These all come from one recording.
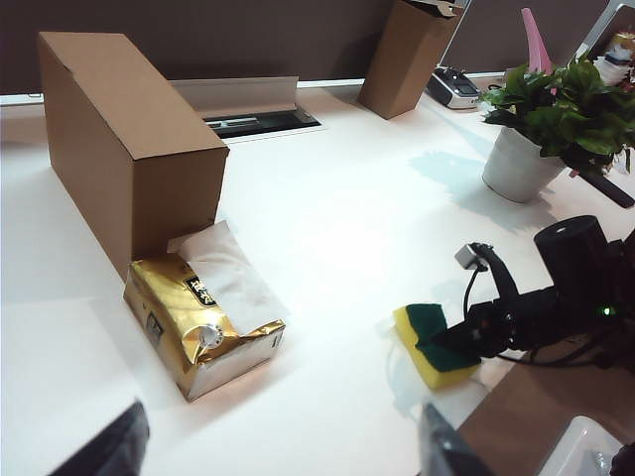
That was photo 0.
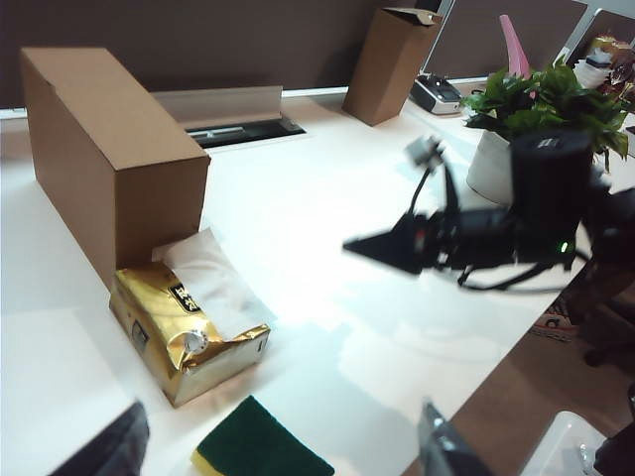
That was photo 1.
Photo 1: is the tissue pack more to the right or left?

left

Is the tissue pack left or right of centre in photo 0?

left

